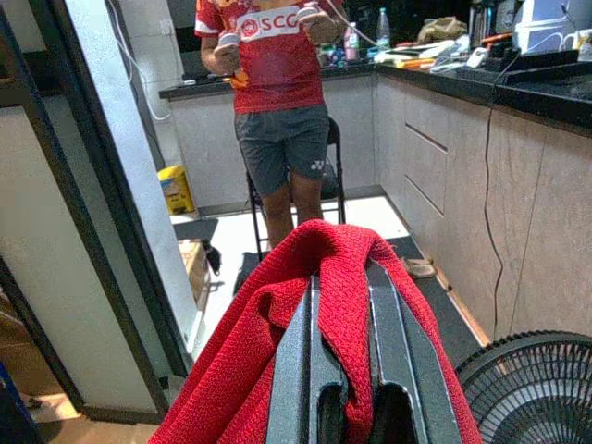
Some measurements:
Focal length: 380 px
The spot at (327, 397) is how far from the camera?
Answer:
Close to 6.8 cm.
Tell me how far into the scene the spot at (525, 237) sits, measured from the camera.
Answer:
Maybe 87.2 cm.
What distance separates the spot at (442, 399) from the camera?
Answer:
Approximately 6.7 cm.
